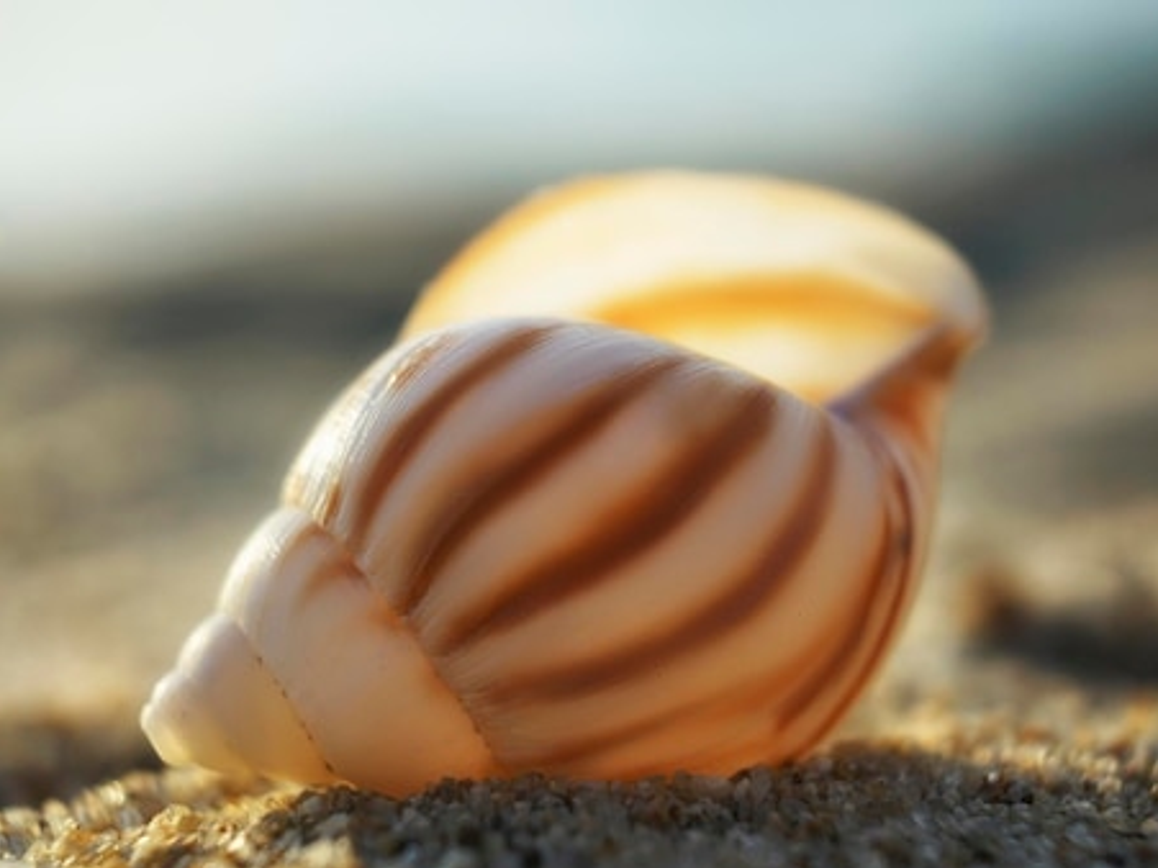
Prompt: How far is the spiral seashell at (596,504) from me, looking through this camera?
Response: 8.1 cm

Prompt: What depth would a depth sensor at the camera report for the spot at pixel (884,319)?
Response: 10.0 cm

Prompt: For this image, determine the depth of the spot at pixel (514,371).
Response: 8.3 cm

Prompt: What distance is the spot at pixel (668,222) from the camera at?
Response: 10.2 cm

Prompt: Give the 3D distance separating the spiral seashell at (596,504) and the spot at pixel (514,371).
Response: 0.6 cm

Prompt: Looking at this photo, what's the depth of the spot at pixel (825,304)?
Response: 10.1 cm

